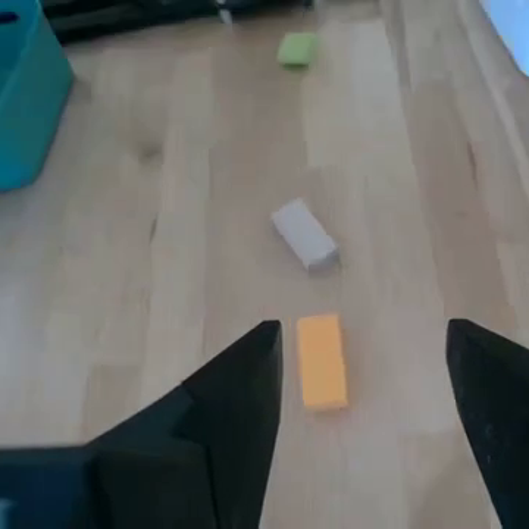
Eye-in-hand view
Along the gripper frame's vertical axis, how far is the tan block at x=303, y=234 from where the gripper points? 5.9 cm down
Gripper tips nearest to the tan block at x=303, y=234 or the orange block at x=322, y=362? the orange block
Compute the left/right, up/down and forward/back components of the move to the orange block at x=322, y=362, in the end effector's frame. 1.2 cm left, 12.0 cm down, 18.1 cm forward
